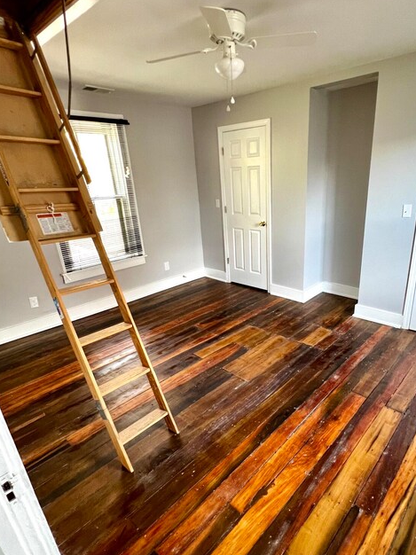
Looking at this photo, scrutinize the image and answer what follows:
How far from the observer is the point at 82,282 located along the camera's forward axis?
387cm

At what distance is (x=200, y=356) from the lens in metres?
2.79

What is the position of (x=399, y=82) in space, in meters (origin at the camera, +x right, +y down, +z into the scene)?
(1.65, -1.65, 2.63)

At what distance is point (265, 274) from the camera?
423 cm

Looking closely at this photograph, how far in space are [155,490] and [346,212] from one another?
3518 millimetres

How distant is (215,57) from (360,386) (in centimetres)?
277

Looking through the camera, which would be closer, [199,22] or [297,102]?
[199,22]

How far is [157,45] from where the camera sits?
2.40 metres

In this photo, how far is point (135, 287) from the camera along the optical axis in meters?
4.36

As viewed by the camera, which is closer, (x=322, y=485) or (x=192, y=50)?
(x=322, y=485)

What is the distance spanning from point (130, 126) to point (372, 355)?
12.2 ft

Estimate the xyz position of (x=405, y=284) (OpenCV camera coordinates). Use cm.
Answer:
(196, 8, 288)

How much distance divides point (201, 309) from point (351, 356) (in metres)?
1.89

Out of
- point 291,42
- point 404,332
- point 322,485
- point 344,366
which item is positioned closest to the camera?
point 322,485

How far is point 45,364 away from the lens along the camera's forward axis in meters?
2.89

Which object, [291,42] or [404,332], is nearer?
[291,42]

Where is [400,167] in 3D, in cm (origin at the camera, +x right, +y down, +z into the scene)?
(175, -99, 272)

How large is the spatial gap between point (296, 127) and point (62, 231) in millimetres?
2785

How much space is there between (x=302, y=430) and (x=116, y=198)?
11.0 feet

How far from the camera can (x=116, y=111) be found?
384cm

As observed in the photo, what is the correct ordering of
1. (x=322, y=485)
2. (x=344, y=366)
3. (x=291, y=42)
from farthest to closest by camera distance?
(x=344, y=366) > (x=291, y=42) > (x=322, y=485)

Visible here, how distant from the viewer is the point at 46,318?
3.63 meters

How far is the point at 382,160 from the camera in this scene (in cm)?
282
